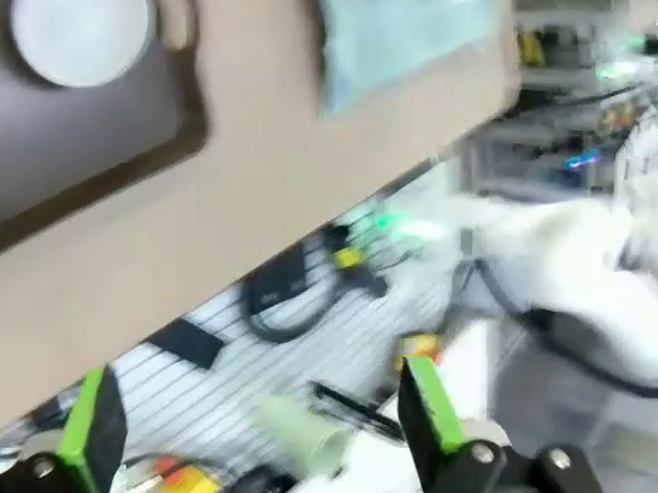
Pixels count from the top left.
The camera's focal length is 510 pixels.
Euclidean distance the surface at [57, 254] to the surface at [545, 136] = 2.291 m
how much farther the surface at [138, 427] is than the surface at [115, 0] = 0.327 m
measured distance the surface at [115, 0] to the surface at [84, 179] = 0.161 m
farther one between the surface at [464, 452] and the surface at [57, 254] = The surface at [57, 254]
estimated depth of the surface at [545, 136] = 2.257 m
